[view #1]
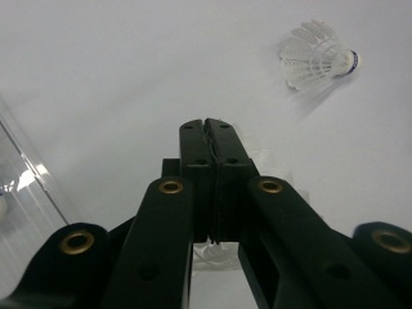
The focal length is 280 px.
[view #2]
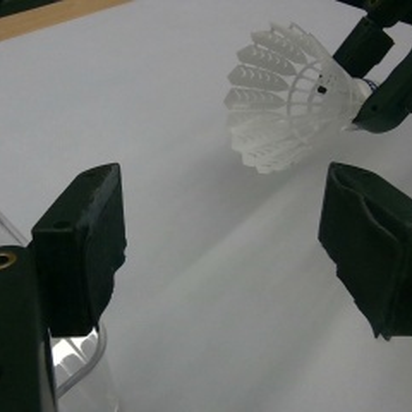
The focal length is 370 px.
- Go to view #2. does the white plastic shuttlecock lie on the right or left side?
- right
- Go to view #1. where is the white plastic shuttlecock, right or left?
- right
